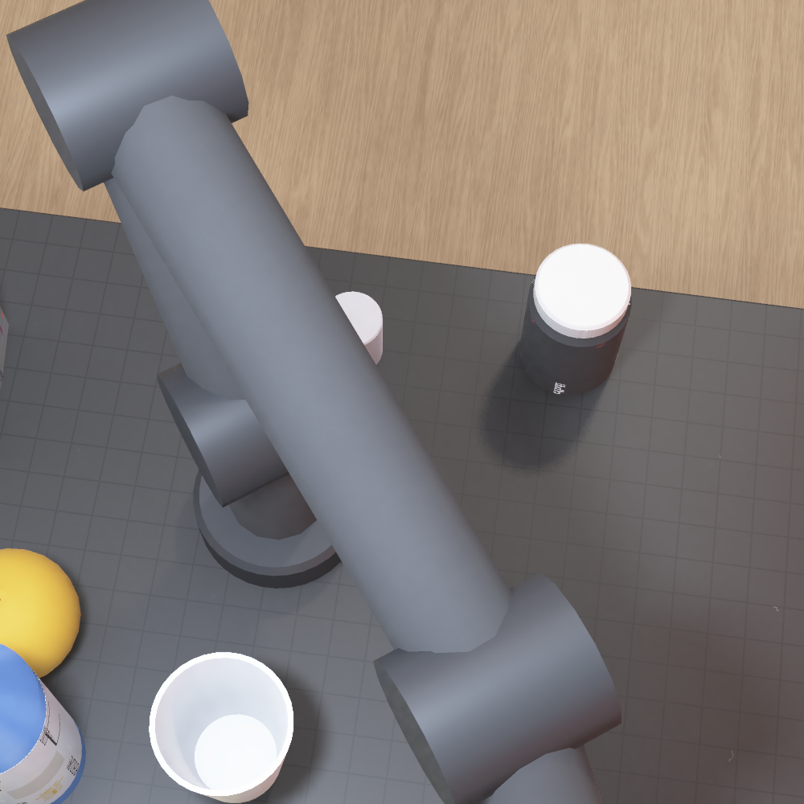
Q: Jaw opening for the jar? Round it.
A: 6 cm
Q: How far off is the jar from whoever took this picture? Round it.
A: 101 cm
